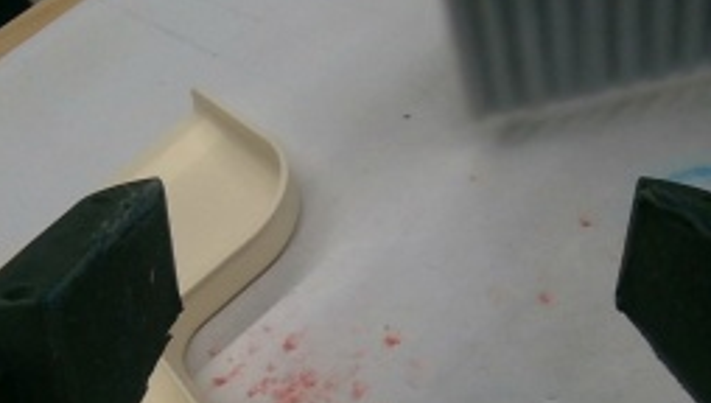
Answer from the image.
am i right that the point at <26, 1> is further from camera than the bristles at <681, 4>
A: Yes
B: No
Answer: A
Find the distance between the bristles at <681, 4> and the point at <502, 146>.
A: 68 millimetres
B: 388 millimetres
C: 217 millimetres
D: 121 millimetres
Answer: A
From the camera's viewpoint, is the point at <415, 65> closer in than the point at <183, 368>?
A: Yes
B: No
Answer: B
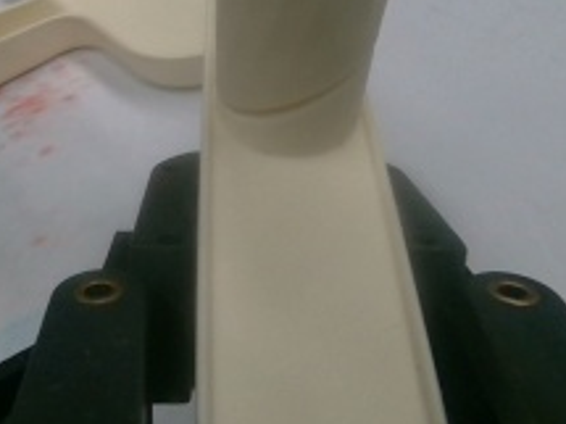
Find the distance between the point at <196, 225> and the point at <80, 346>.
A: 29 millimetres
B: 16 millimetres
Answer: A
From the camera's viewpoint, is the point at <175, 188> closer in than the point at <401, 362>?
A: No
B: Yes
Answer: A
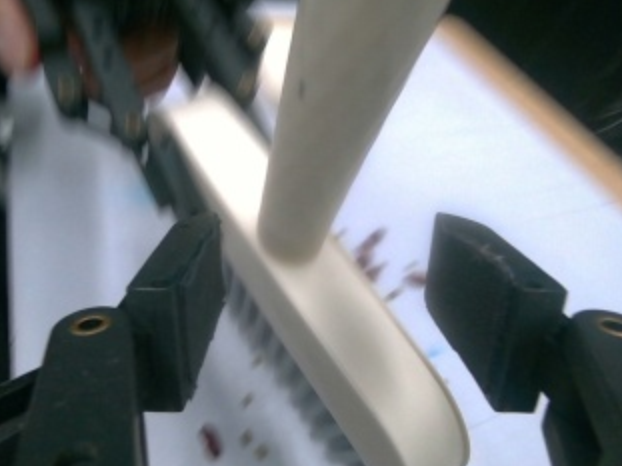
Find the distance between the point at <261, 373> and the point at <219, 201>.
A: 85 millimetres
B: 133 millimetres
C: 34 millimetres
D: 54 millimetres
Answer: B
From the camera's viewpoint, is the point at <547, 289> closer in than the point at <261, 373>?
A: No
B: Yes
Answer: B
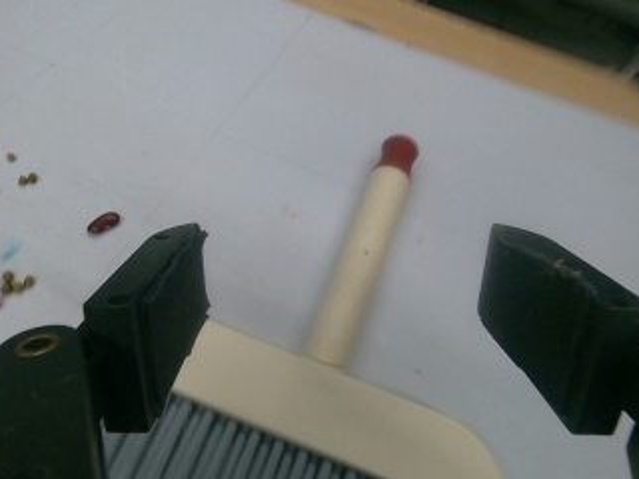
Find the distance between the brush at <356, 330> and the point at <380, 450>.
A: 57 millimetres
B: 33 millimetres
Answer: A
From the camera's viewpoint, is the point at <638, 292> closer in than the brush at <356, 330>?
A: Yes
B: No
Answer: B
